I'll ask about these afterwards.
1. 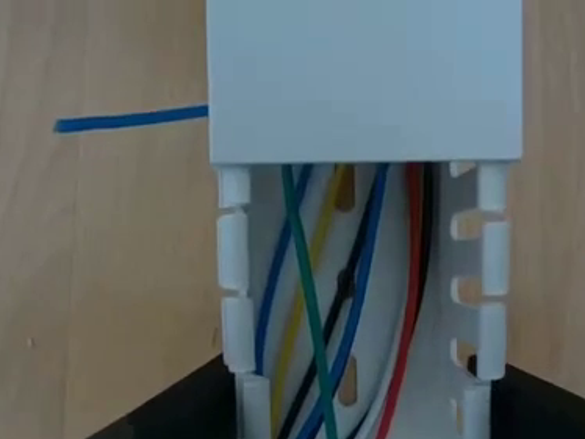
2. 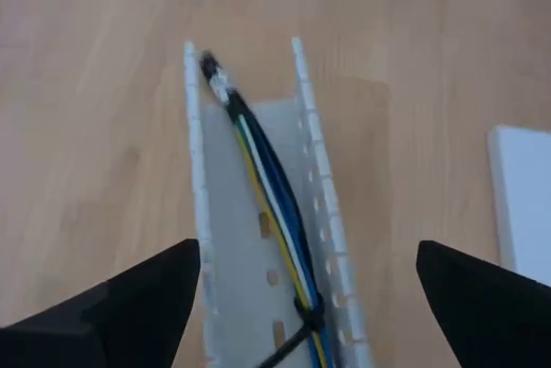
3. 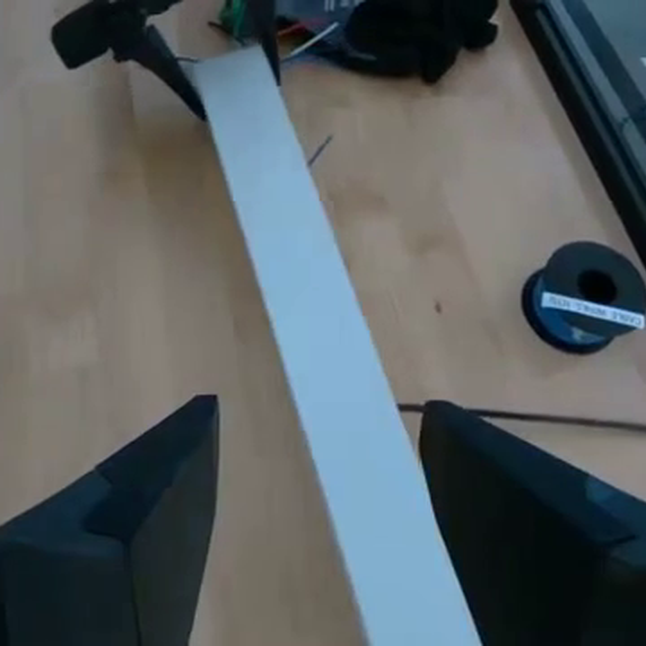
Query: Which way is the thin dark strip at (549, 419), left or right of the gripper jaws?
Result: Right
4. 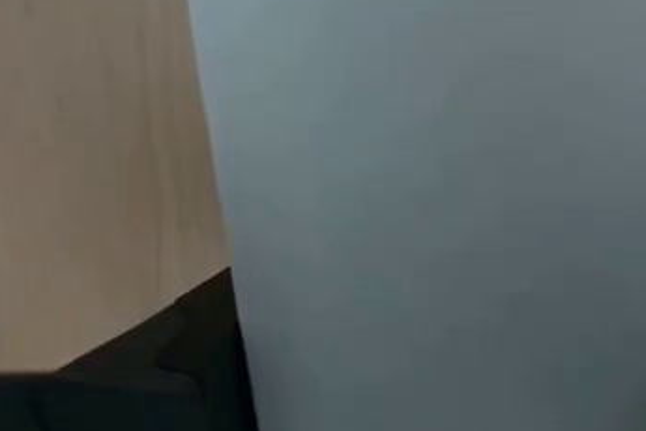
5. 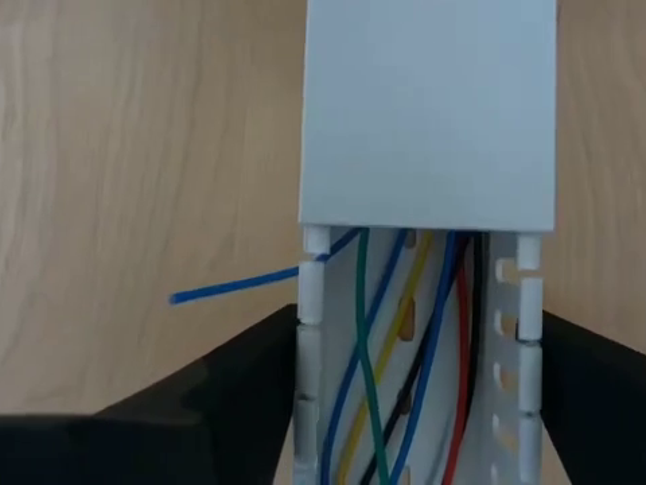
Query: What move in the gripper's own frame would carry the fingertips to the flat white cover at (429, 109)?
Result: Right 0 cm / up 5 cm / back 1 cm
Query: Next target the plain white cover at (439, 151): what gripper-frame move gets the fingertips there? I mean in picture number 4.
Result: Left 1 cm / up 3 cm / back 4 cm
